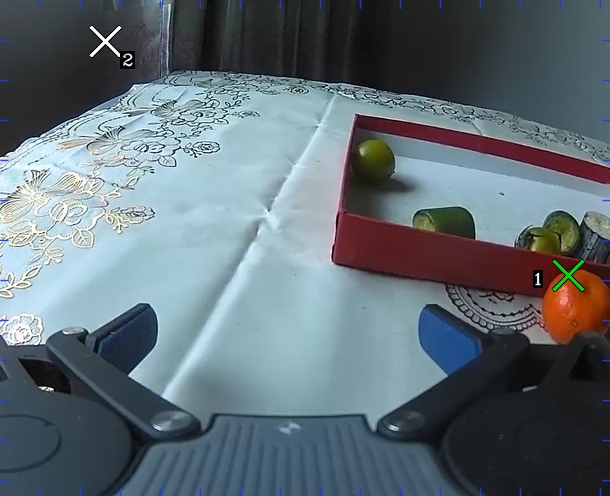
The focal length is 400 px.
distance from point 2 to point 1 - 31 inches
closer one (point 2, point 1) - Point 1
